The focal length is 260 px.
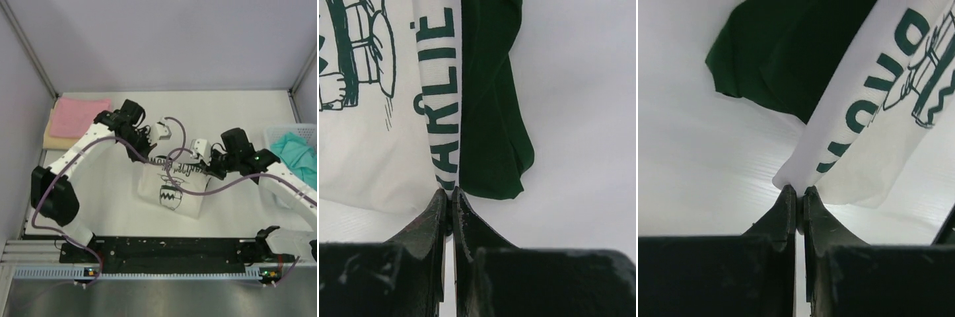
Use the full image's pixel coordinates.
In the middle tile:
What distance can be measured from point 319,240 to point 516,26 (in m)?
0.304

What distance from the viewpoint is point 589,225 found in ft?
1.059

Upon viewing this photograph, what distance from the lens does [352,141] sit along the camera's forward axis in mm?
205

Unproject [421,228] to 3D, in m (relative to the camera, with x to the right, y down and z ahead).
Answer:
(-0.019, 0.024, 0.088)

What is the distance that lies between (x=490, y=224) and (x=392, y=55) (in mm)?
203

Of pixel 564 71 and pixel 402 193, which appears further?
pixel 564 71

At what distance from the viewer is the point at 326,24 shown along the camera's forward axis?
0.590ft

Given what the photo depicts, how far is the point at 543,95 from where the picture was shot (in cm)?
29.5

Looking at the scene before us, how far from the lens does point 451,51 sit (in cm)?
11.7

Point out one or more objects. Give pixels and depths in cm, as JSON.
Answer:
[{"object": "green sleeve", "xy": [487, 125], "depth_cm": 26.9}]

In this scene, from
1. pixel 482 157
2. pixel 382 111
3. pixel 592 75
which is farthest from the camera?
pixel 592 75

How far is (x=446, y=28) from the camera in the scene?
113 millimetres

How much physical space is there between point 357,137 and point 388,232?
0.120 m

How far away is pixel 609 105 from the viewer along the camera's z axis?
1.028 ft

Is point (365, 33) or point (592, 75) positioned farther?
point (592, 75)

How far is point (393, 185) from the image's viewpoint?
0.205m

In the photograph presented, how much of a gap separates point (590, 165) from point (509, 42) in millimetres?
170

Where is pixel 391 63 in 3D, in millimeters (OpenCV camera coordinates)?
(-61, -68, 181)
